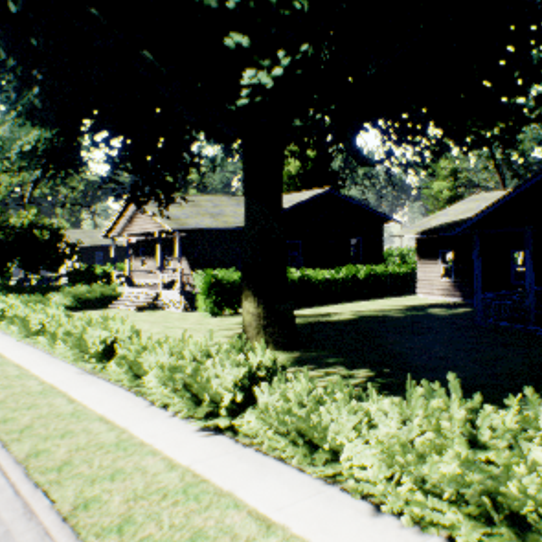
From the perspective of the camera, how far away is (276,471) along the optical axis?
868 cm

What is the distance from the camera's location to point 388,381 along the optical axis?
46.0ft

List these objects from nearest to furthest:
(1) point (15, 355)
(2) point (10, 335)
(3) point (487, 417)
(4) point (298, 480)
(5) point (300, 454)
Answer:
1. (3) point (487, 417)
2. (4) point (298, 480)
3. (5) point (300, 454)
4. (1) point (15, 355)
5. (2) point (10, 335)

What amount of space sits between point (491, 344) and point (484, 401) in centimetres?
649

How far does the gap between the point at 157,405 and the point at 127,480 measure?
3.58 meters

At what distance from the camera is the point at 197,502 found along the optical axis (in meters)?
7.82

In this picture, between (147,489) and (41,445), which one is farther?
(41,445)

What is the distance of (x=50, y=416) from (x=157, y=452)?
3.85 meters

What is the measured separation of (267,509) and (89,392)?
8330 mm

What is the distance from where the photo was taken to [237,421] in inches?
417

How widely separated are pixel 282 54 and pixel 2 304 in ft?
73.0

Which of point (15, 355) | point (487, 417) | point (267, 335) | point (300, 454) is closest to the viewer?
point (487, 417)

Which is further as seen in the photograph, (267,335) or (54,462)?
(267,335)

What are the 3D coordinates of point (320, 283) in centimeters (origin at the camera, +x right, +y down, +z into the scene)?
(287, 75, 3234)

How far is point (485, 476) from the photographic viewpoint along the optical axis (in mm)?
5891

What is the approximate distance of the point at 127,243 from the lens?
125 ft

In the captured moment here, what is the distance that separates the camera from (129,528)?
7.26 meters

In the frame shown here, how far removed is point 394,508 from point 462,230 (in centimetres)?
1622

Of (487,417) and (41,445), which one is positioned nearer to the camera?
(487,417)

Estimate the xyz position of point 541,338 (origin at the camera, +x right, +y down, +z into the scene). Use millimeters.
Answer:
(8685, 2196, 18112)

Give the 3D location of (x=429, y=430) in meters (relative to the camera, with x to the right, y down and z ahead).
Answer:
(1.94, 1.95, 6.99)

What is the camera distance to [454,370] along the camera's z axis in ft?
48.1

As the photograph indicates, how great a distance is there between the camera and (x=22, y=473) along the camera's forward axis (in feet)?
30.9
